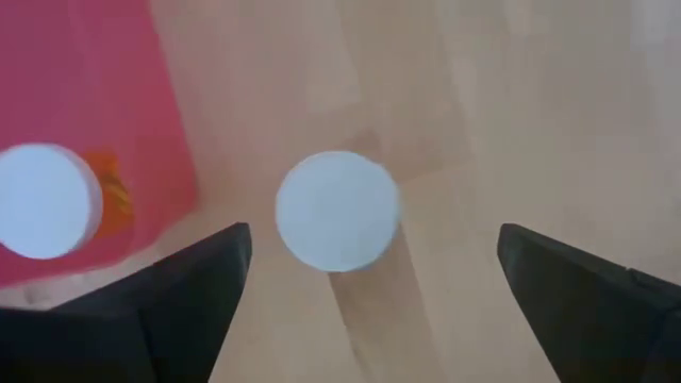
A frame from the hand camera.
[request] What vertical offset, in the gripper frame, lies between the white cap near (50, 189) and the gripper's approach axis?
[reply] up: 0.008 meters
[request] Compute the lateral displacement of the white cap near (50, 189) from the center of the fingertips.
A) left: 0.125 meters
B) right: 0.125 meters
[reply] A)
[request] how far forward along the gripper's pointing direction is the white cap near (50, 189) relative to the finger tips
A) 0.031 meters
B) 0.015 meters
C) 0.008 meters
D) 0.062 meters
[reply] A)
